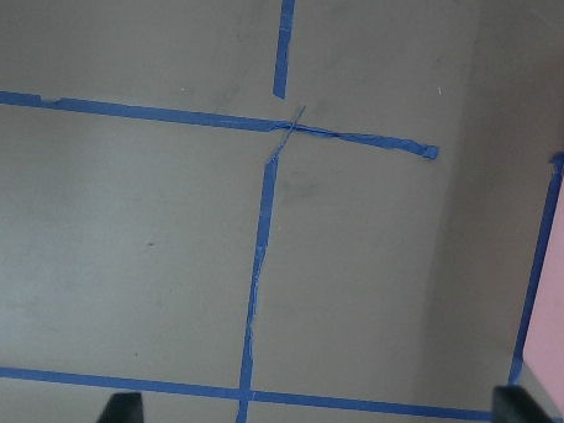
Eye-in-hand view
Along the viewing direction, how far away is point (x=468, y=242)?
488 mm

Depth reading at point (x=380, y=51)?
451 mm

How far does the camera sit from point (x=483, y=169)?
475 mm

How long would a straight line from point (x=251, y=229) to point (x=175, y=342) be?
119 mm

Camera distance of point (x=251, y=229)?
478 mm

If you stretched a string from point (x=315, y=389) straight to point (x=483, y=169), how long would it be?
238 mm

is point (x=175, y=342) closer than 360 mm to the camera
no

